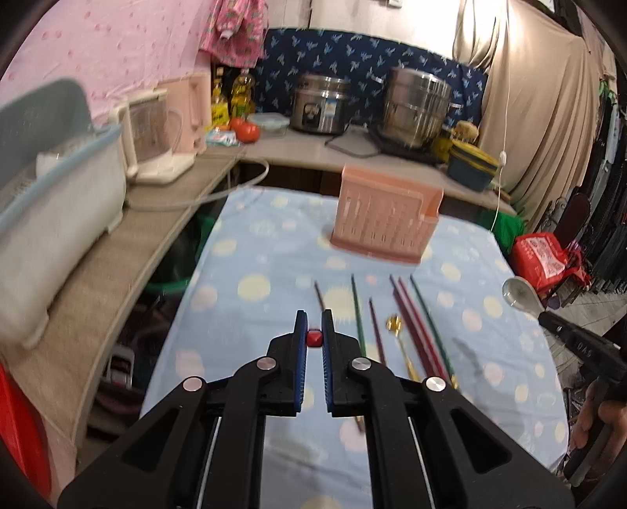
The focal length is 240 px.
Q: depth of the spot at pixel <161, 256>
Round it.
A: 33 cm
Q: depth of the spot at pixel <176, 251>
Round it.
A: 58 cm
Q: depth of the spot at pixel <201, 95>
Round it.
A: 47 cm
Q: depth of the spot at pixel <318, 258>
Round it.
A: 44 cm
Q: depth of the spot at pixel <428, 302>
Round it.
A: 38 cm
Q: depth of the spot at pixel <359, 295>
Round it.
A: 38 cm
